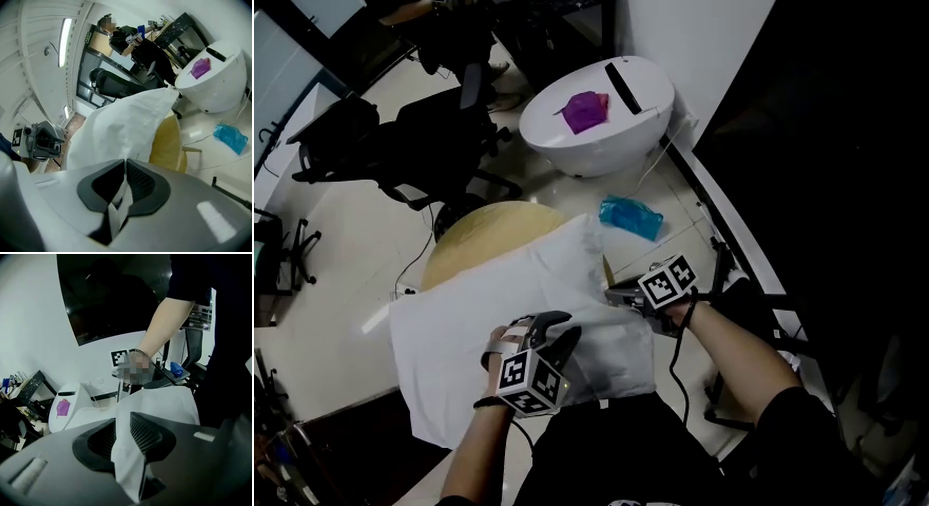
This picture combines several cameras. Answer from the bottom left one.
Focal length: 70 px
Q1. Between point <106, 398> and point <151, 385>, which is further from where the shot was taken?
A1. Point <106, 398> sits farther back.

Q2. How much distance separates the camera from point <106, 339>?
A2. 70.0 cm or so.

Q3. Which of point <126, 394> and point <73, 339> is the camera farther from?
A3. Point <73, 339> is further.

